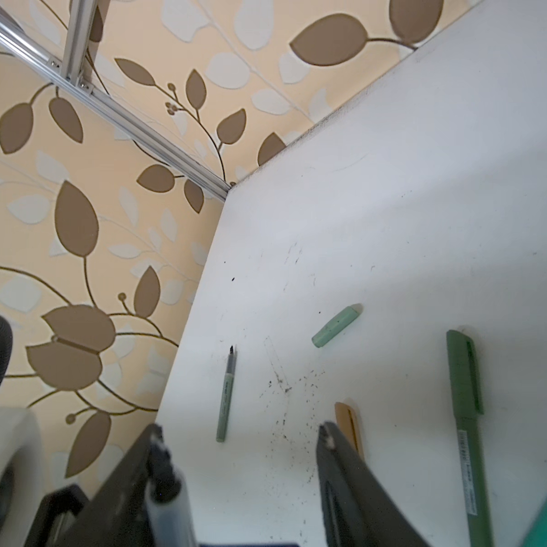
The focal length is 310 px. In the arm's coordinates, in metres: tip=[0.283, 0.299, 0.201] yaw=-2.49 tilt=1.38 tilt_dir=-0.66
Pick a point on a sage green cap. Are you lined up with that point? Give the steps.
Sage green cap: pixel (337, 325)
Spot straight below the gripper: (506, 517)
Gap right in the picture: about -0.070 m
Gap up in the picture: about 0.159 m
Picture right, in the arm's axes = (cos(yaw), sin(yaw)) = (cos(-2.49), sin(-2.49)) = (-0.795, -0.606)
Picture up, in the arm's axes = (-sin(yaw), cos(yaw)) = (0.606, -0.795)
Move = gap right * picture right + gap up * picture up = -0.070 * (-0.795, -0.606) + 0.159 * (0.606, -0.795) = (0.152, -0.084) m
Goal = tip + move = (0.283, 0.299) + (0.152, -0.084) = (0.435, 0.215) m
Length of the move = sqrt(0.152^2 + (-0.084)^2) = 0.174 m
Lined up (within 0.02 m)? 0.174 >= 0.02, so no
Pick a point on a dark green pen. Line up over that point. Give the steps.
Dark green pen: pixel (465, 402)
Spot straight below the gripper: (506, 517)
Gap right in the picture: about 0.010 m (as if seen from straight overhead; perspective puts the point's pixel left of the landing spot)
Gap up in the picture: about 0.056 m
Picture right, in the arm's axes = (cos(yaw), sin(yaw)) = (cos(-2.49), sin(-2.49)) = (-0.795, -0.606)
Picture up, in the arm's axes = (-sin(yaw), cos(yaw)) = (0.606, -0.795)
Move = gap right * picture right + gap up * picture up = 0.010 * (-0.795, -0.606) + 0.056 * (0.606, -0.795) = (0.026, -0.051) m
Goal = tip + move = (0.283, 0.299) + (0.026, -0.051) = (0.309, 0.248) m
Length of the move = sqrt(0.026^2 + (-0.051)^2) = 0.057 m
Lined up to begin with (within 0.02 m)? 0.057 >= 0.02, so no
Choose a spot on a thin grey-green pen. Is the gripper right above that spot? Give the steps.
Thin grey-green pen: pixel (226, 397)
Spot straight below the gripper: (506, 517)
Gap right in the picture: about -0.264 m
Gap up in the picture: about 0.151 m
Picture right, in the arm's axes = (cos(yaw), sin(yaw)) = (cos(-2.49), sin(-2.49)) = (-0.795, -0.606)
Picture up, in the arm's axes = (-sin(yaw), cos(yaw)) = (0.606, -0.795)
Move = gap right * picture right + gap up * picture up = -0.264 * (-0.795, -0.606) + 0.151 * (0.606, -0.795) = (0.301, 0.040) m
Goal = tip + move = (0.283, 0.299) + (0.301, 0.040) = (0.584, 0.339) m
Length of the move = sqrt(0.301^2 + 0.040^2) = 0.304 m
Lined up (within 0.02 m)? 0.304 >= 0.02, so no
